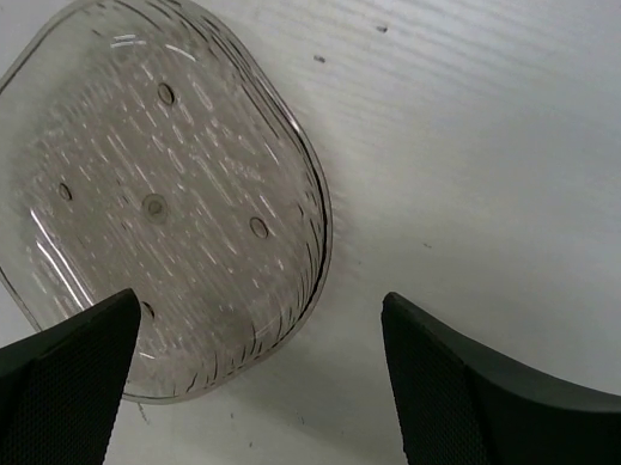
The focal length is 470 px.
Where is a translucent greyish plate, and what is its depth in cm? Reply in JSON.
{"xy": [141, 160], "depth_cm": 18.9}
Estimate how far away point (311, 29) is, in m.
0.158
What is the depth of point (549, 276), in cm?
15.2
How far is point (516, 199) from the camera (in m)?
0.150
